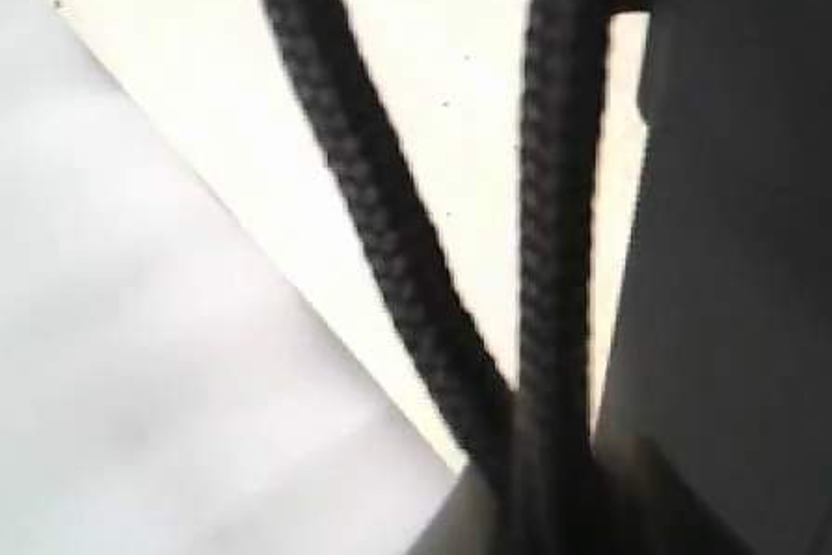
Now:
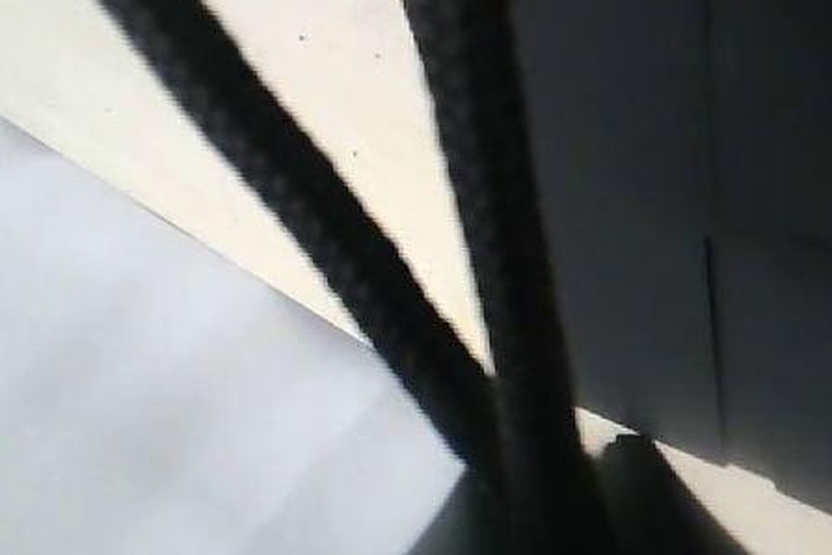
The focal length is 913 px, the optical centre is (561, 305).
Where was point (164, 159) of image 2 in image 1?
[241, 140]
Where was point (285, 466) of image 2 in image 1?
[258, 464]
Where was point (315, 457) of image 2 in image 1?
[289, 463]
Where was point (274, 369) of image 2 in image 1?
[274, 366]
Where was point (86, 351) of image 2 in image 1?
[98, 293]
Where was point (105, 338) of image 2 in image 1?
[119, 286]
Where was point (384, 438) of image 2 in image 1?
[360, 464]
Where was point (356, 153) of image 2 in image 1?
[449, 207]
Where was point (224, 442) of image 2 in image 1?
[206, 422]
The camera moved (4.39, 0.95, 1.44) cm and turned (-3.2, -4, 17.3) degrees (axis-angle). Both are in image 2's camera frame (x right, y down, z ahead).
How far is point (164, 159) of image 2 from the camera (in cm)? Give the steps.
In image 1: (241, 140)
Lens distortion: small
With the camera's turn undone = (241, 140) rotated by (3.2, 4, -17.3) degrees = (266, 184)
Disparity in x = 266 - 164 = 102 px
Pixels from centre = 266 - 561 = -295 px
Depth = (focal length * move right - pixels from centre * move ahead) / disparity = (913 * 4.39 - (-295) * 1.44) / 102 = (4008.07 - (-424.8)) / 102 = 4432.87 / 102 = 43.5 cm
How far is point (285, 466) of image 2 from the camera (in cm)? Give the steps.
In image 1: (258, 464)
Lens distortion: small
With the camera's turn undone = (258, 464) rotated by (3.2, 4, -17.3) degrees = (380, 481)
Disparity in x = 380 - 285 = 95 px
Pixels from centre = 380 - 561 = -181 px
Depth = (focal length * move right - pixels from centre * move ahead) / disparity = (913 * 4.39 - (-181) * 1.44) / 95 = (4008.07 - (-260.64)) / 95 = 4268.71 / 95 = 44.9 cm
